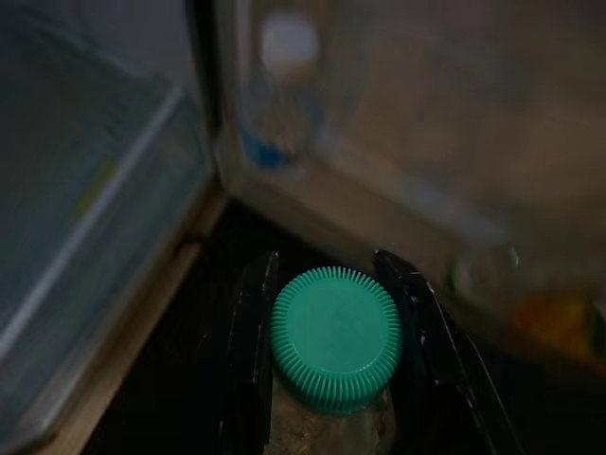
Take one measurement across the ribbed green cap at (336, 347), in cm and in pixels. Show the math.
True size ≈ 3.1 cm
Edge pixels: (336, 266), (336, 413)
Size in the image = 413 - 266 = 147 px
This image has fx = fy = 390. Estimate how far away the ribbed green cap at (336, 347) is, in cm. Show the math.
Depth = focal length × true size / size in the image = 390 × 3.1 / 147 = 8.2 cm
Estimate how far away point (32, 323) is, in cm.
38.4
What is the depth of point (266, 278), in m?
0.089
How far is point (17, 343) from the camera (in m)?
0.377
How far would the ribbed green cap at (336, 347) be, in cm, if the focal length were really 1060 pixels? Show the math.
Depth = focal length × true size / size in the image = 1060 × 3.1 / 147 = 22.4 cm
